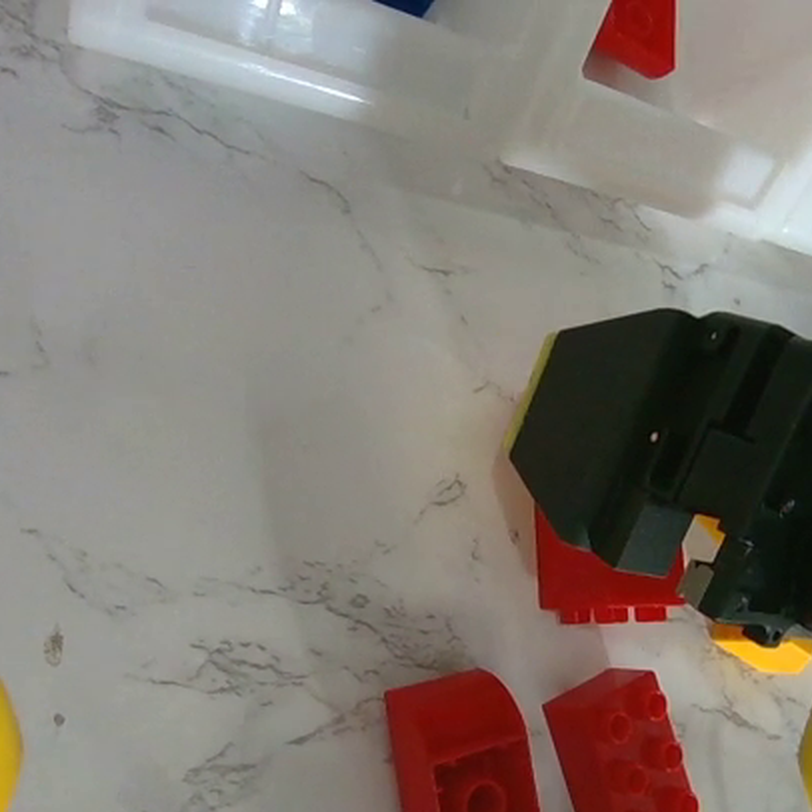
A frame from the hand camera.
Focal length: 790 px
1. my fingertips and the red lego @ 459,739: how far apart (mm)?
113
